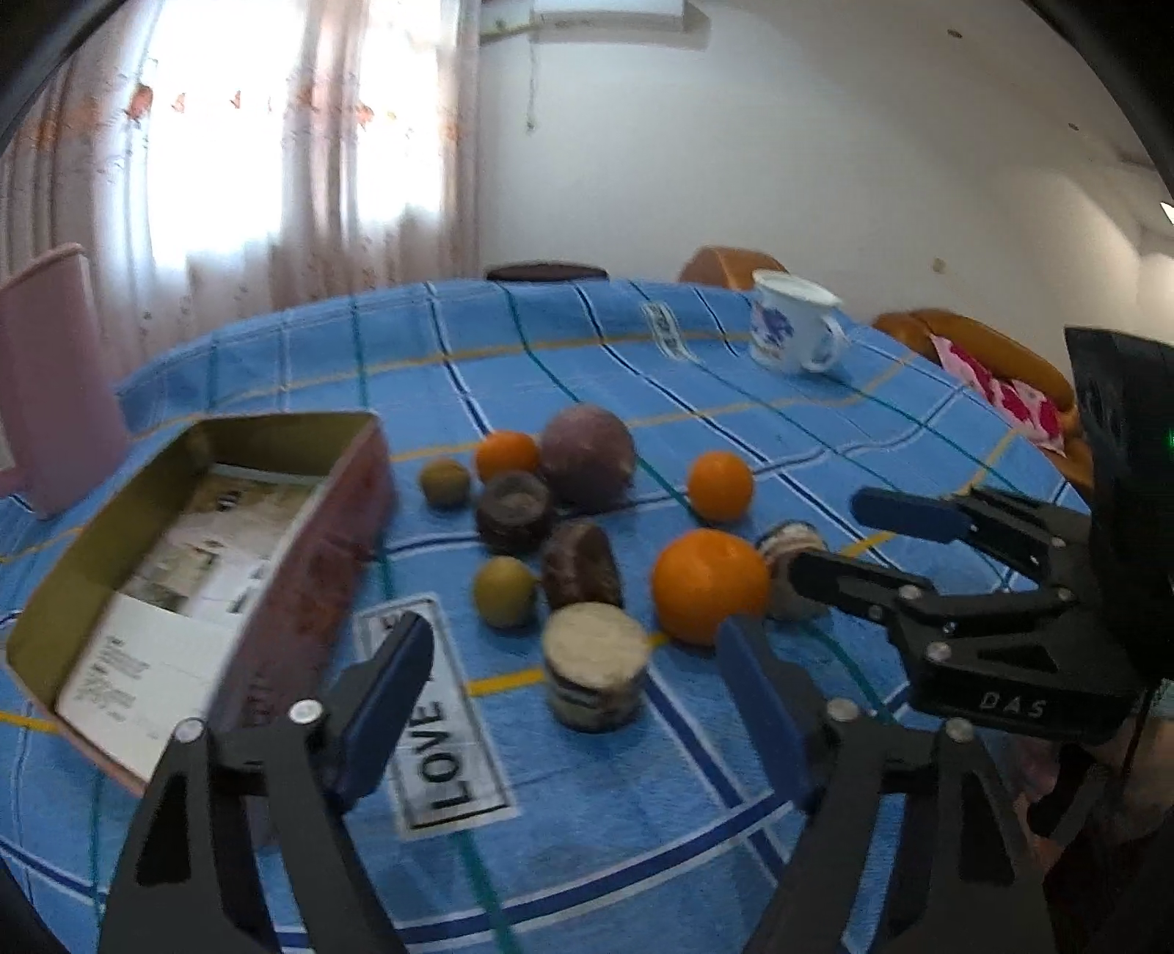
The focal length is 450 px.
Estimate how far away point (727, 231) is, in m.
2.06
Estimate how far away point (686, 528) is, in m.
0.22
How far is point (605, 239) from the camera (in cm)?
218.6
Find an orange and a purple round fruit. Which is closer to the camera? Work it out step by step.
Orange: at (706, 577), depth ~ 14.9 cm
Purple round fruit: at (588, 448), depth ~ 20.1 cm
Depths: 14.9 < 20.1
Answer: orange
